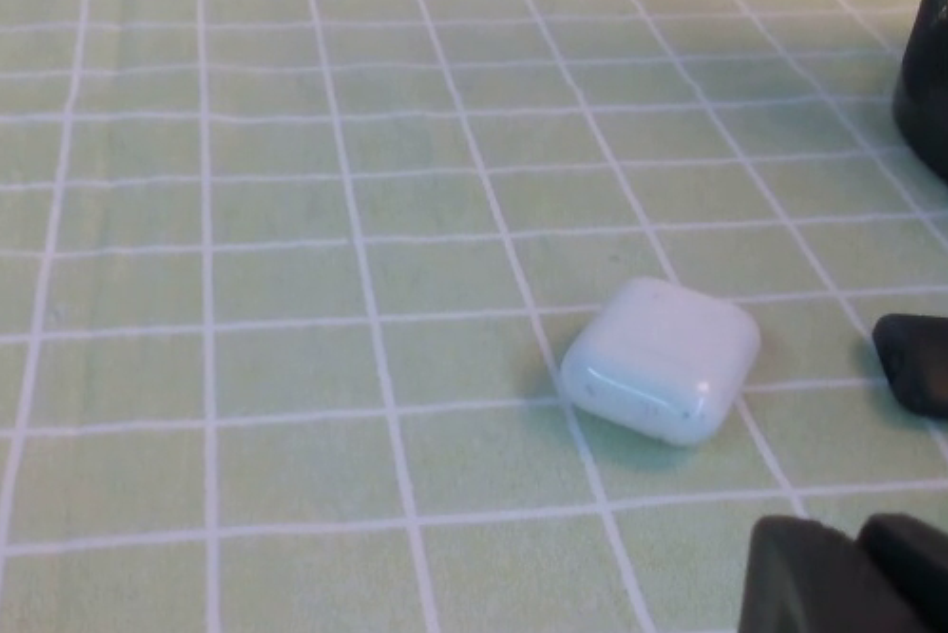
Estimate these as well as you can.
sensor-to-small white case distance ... 0.30 m
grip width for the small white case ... 0.04 m
